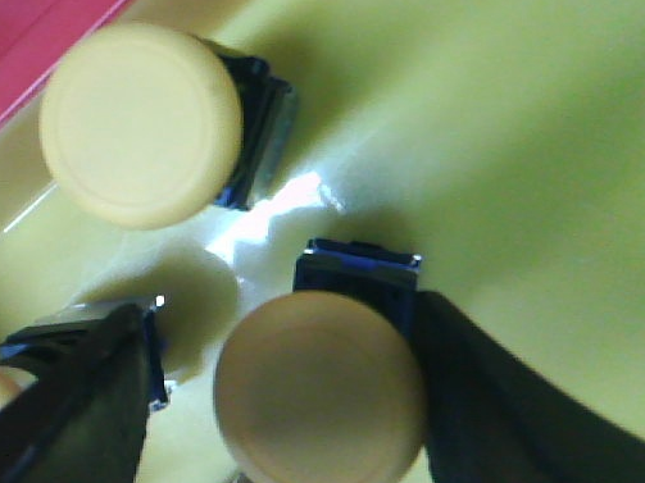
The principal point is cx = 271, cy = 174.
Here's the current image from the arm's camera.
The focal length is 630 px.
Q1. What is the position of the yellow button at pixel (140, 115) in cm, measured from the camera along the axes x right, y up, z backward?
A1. (-2.4, 1.1, -11.5)

